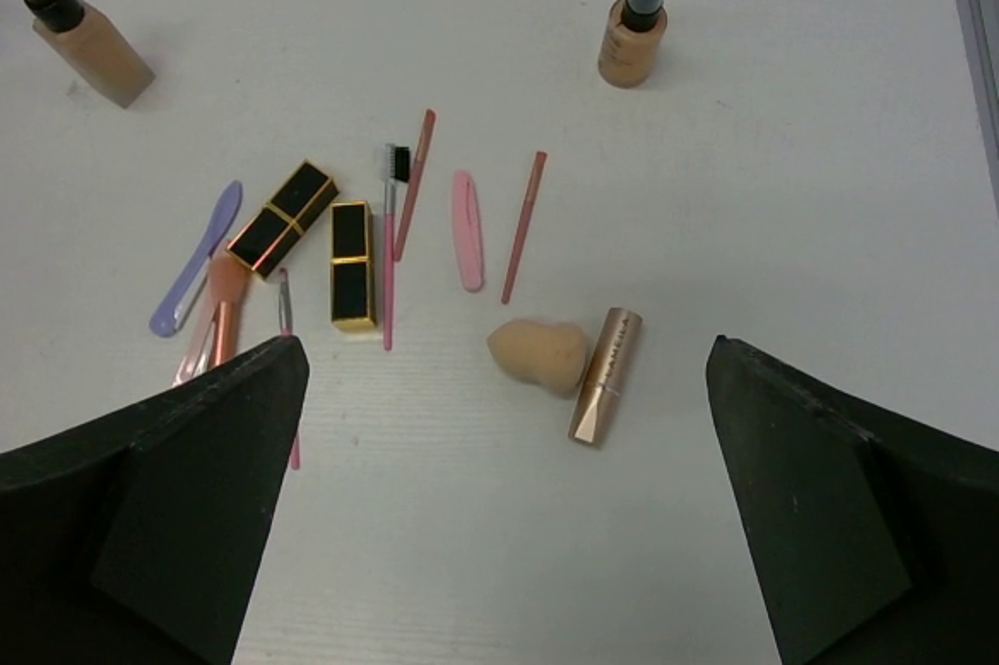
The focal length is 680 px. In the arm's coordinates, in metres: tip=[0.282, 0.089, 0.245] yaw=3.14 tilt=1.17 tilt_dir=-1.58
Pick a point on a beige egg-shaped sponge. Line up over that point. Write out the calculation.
Beige egg-shaped sponge: at (532, 353)
Spot straight below the gripper: (499, 430)
Gap right in the image ≈ 0.018 m
Gap up in the image ≈ 0.039 m
Image right, in the arm's axes = (cos(yaw), sin(yaw)) = (cos(3.14), sin(3.14)) = (-1.000, 0.002)
Image up, in the arm's axes = (-sin(yaw), cos(yaw)) = (-0.002, -1.000)
Move = gap right · image right + gap up · image up = 0.018 · (-1.000, 0.002) + 0.039 · (-0.002, -1.000) = (-0.018, -0.039) m
New position = tip + move = (0.282, 0.089) + (-0.018, -0.039) = (0.264, 0.050) m
Length of the move = √((-0.018)² + (-0.039)²) = 0.043 m
Lined up already (within 0.02 m)? 0.043 ≥ 0.02, so no
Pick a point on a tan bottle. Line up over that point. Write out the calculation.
Tan bottle: at (76, 29)
Spot straight below the gripper: (499, 430)
Gap right in the image ≈ -0.244 m
Gap up in the image ≈ 0.218 m
Image right, in the arm's axes = (cos(yaw), sin(yaw)) = (cos(3.14), sin(3.14)) = (-1.000, 0.002)
Image up, in the arm's axes = (-sin(yaw), cos(yaw)) = (-0.002, -1.000)
Move = gap right · image right + gap up · image up = -0.244 · (-1.000, 0.002) + 0.218 · (-0.002, -1.000) = (0.244, -0.218) m
New position = tip + move = (0.282, 0.089) + (0.244, -0.218) = (0.526, -0.129) m
Length of the move = √(0.244² + (-0.218)²) = 0.327 m
Lined up already (within 0.02 m)? 0.327 ≥ 0.02, so no
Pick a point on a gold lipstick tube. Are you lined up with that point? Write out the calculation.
Gold lipstick tube: at (604, 378)
Spot straight below the gripper: (499, 430)
Gap right in the image ≈ 0.059 m
Gap up in the image ≈ 0.027 m
Image right, in the arm's axes = (cos(yaw), sin(yaw)) = (cos(3.14), sin(3.14)) = (-1.000, 0.002)
Image up, in the arm's axes = (-sin(yaw), cos(yaw)) = (-0.002, -1.000)
Move = gap right · image right + gap up · image up = 0.059 · (-1.000, 0.002) + 0.027 · (-0.002, -1.000) = (-0.059, -0.027) m
New position = tip + move = (0.282, 0.089) + (-0.059, -0.027) = (0.223, 0.062) m
Length of the move = √((-0.059)² + (-0.027)²) = 0.065 m
Lined up (within 0.02 m)? 0.065 ≥ 0.02, so no
